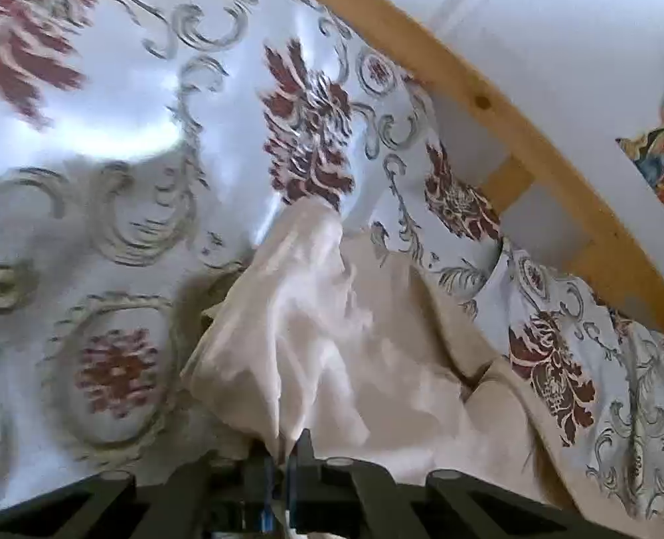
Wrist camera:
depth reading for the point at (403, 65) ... 59.7 cm
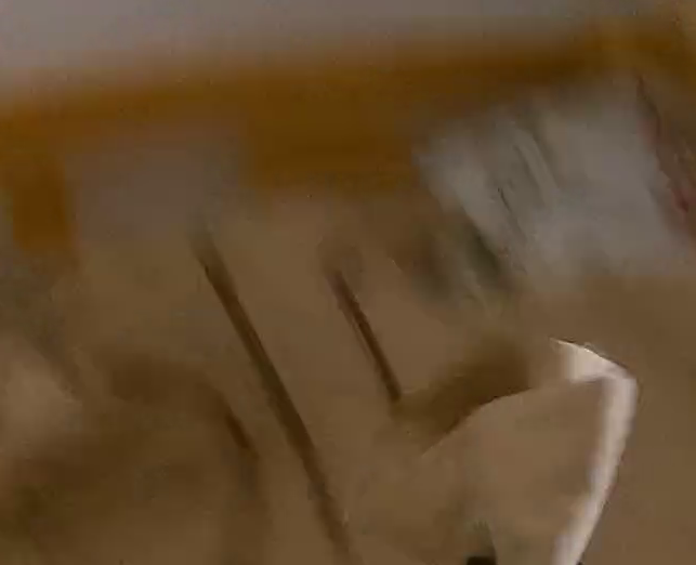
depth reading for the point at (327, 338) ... 39.1 cm
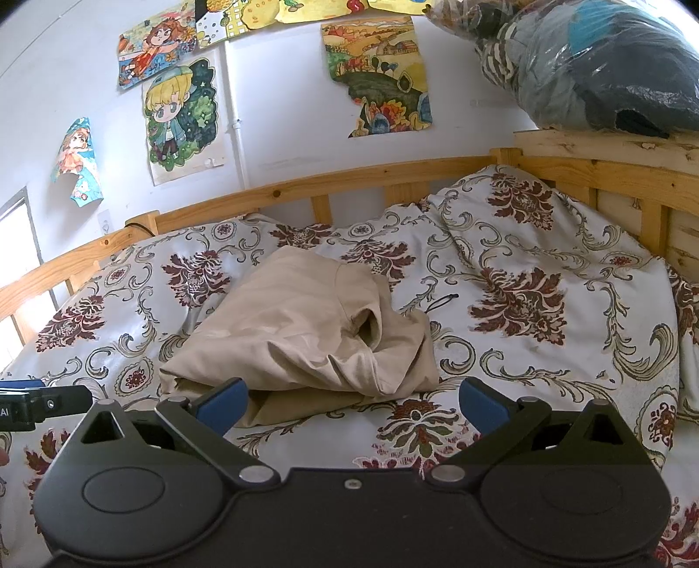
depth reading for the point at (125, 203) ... 84.3 cm
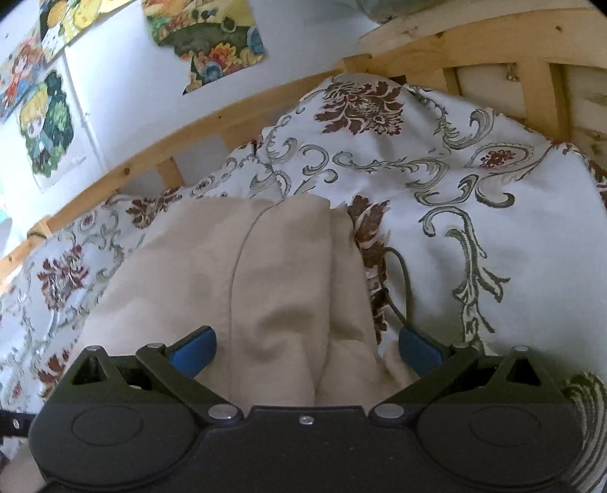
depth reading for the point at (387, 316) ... 16.4 cm
